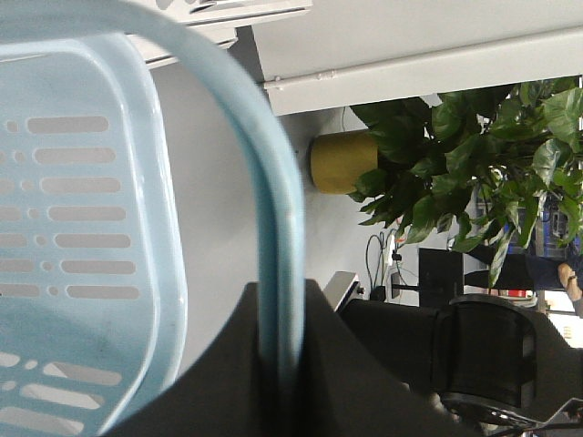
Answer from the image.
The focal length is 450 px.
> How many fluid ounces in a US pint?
16 fl oz
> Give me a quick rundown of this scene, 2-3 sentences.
A light blue plastic basket with slotted sides fills the left of the frame, and its curved rim runs close to the camera. Behind it is a plain grey surface, with a leafy potted plant in a yellow container toward the upper right. Dark equipment sits at the lower right, with some cables and part of a person in the background.
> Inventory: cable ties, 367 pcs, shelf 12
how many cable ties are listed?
367 pcs
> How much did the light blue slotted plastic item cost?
Can't tell from the photo.
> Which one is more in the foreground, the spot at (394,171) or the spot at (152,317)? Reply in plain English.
The spot at (152,317) is closest.
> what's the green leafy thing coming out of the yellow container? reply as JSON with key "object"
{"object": "potted plant"}
